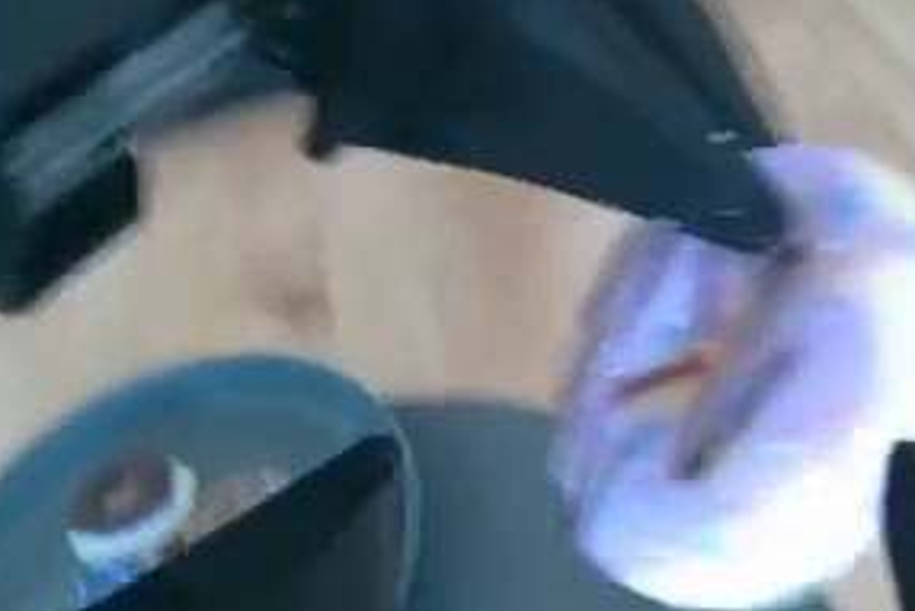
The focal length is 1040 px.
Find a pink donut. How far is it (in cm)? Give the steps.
Pixel: (756, 407)
Opposite edges: (707, 610), (836, 148)
Span in the image = sqrt((836 - 707)**2 + (610 - 148)**2) = 480 px
Actual span ~ 8.0 cm
Distance = focal length * actual span / span in the image = 1040 * 8.0 / 480 = 17.3 cm
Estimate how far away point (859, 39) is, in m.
0.57
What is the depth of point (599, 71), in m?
0.16
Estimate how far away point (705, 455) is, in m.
0.16
